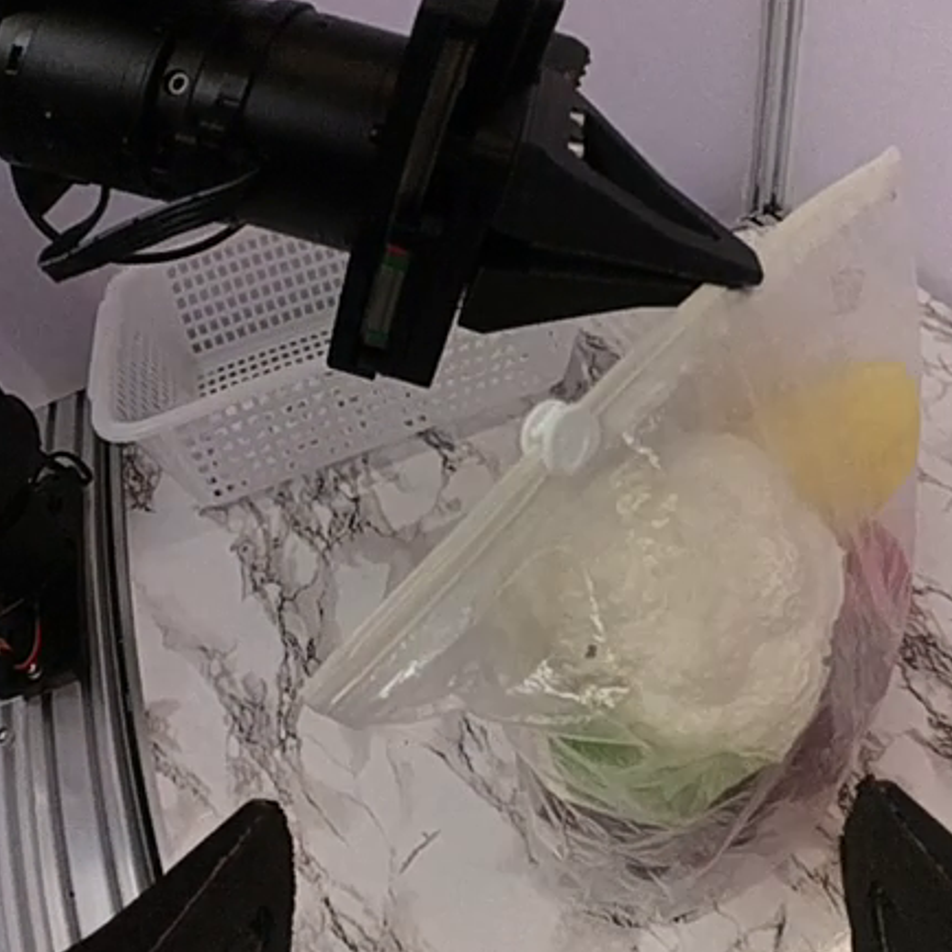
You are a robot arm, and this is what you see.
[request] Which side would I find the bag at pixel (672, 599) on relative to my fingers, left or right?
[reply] Right
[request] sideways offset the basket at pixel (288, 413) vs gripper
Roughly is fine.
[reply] 6 inches to the left
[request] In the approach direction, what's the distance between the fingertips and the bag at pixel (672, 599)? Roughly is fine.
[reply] 3 inches
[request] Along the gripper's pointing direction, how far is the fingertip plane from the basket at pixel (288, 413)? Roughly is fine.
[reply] 14 inches
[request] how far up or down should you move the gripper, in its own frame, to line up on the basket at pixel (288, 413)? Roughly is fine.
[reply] 3 inches down
